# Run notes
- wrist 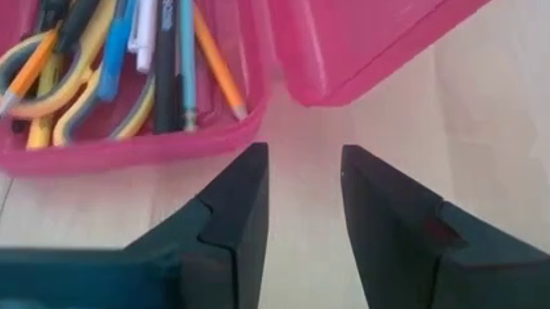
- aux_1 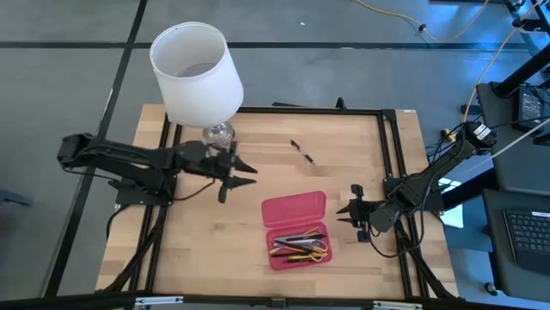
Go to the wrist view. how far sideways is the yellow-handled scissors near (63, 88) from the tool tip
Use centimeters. left by 10.5 cm
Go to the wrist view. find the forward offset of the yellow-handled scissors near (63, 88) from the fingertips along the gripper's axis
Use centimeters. 9.0 cm
